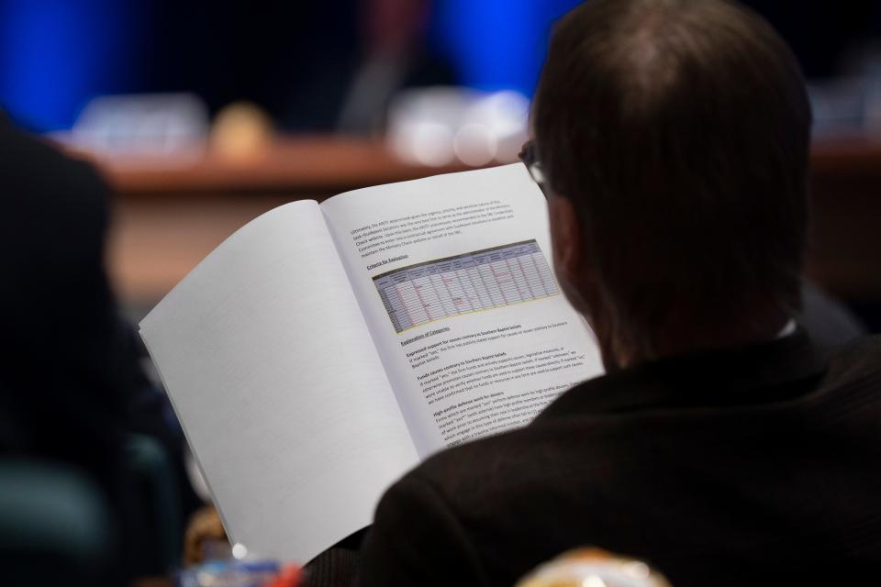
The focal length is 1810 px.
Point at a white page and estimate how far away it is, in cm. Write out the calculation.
Position in the image: (281, 385)
Endpoints: (242, 228), (319, 550)
Size in the image = √((319 - 242)² + (550 - 228)²) = 331 px
Actual size ≈ 31.2 cm
Distance = focal length × actual size / size in the image = 1810 × 31.2 / 331 = 170.6 cm
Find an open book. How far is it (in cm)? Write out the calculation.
Position in the image: (364, 348)
Endpoints: (192, 443), (548, 241)
Size in the image = √((548 - 192)² + (443 - 241)²) = 409 px
Actual size ≈ 39.2 cm
Distance = focal length × actual size / size in the image = 1810 × 39.2 / 409 = 173.5 cm
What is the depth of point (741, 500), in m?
1.428
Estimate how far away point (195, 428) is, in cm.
170.7
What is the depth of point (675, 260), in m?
1.443
